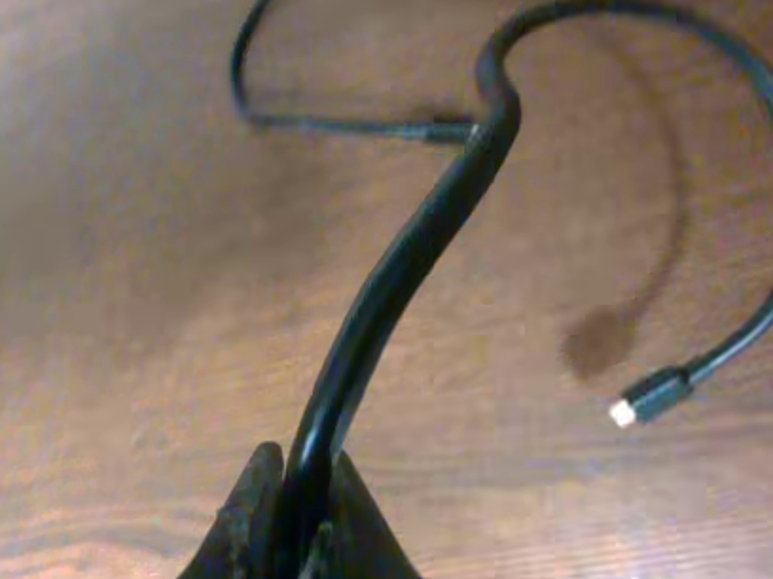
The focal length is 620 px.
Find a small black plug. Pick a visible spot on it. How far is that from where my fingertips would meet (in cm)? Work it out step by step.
Where the fingertips would meet: at (305, 475), depth ≈ 9.5 cm
Small black plug: at (650, 396), depth ≈ 23.2 cm
Forward = object depth - fingertip depth = 23.2 - 9.5 = 13.7 cm
Right of the fingertips ≈ 13.1 cm
Down from the fingertips ≈ 2.1 cm
Straight-line distance = √(forward² + right² + down²) = √(13.7² + 13.1² + 2.1²) = 19.1 cm
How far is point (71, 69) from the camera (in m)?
0.36
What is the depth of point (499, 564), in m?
0.23
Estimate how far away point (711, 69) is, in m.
0.26
